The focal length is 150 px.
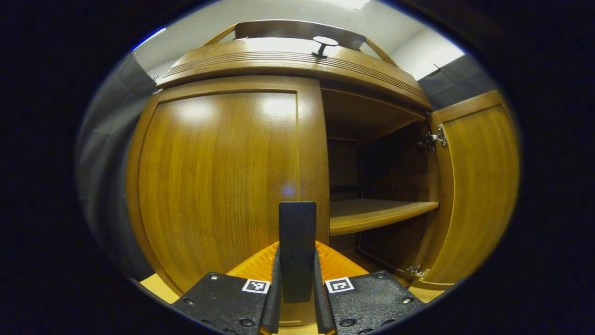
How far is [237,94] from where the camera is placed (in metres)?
0.156

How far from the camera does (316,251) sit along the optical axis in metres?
0.111

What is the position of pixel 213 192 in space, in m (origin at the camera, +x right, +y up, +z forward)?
(-0.085, -0.025, 0.135)

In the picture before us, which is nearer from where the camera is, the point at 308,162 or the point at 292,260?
the point at 292,260

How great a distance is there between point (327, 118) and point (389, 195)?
1.019 ft

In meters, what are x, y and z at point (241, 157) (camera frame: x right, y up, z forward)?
(-0.056, 0.016, 0.146)

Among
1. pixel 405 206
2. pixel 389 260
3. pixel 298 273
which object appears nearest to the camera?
pixel 298 273

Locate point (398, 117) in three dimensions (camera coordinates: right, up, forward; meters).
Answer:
(0.227, 0.135, 0.253)

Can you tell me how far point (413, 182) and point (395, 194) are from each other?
0.277 feet

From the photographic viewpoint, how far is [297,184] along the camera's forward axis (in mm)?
154

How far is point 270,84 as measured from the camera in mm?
162

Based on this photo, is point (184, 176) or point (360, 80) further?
point (360, 80)

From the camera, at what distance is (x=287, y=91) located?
16.8cm

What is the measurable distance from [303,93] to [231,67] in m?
0.115

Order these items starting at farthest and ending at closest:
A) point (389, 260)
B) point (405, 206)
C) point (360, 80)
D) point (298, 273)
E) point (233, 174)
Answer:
point (389, 260) > point (405, 206) > point (360, 80) > point (233, 174) > point (298, 273)

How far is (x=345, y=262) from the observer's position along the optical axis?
0.087m

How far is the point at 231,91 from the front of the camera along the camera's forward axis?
0.153m

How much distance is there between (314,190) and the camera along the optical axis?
0.155 m

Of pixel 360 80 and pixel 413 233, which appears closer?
pixel 360 80

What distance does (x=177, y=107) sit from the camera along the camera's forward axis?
5.40 inches

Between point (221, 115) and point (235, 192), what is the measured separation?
0.101 meters

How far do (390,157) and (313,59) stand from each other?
360mm

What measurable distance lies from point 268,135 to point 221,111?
0.070m
